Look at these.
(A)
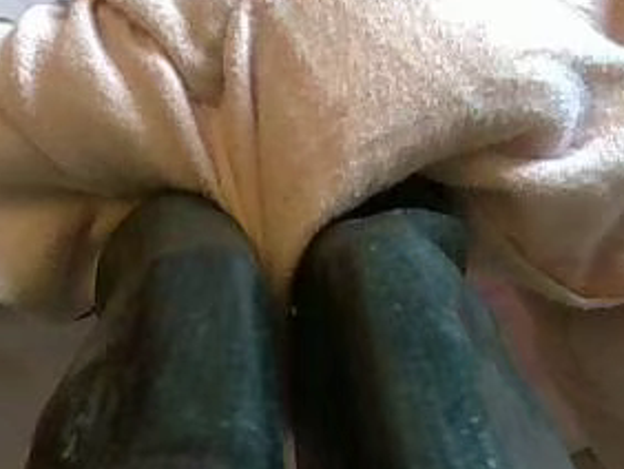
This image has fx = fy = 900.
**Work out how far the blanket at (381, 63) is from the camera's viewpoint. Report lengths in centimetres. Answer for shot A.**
~8 cm.

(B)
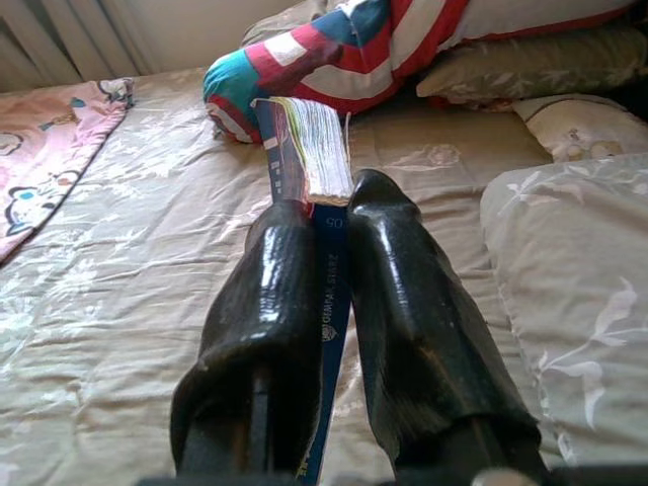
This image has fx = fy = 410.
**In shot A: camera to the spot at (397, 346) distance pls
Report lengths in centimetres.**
~6 cm.

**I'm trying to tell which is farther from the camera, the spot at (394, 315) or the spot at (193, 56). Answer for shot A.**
The spot at (193, 56).

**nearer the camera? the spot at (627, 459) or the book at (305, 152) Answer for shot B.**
The book at (305, 152).

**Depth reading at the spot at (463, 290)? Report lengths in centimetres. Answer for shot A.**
~7 cm.

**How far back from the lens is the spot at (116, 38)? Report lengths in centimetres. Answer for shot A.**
~9 cm.

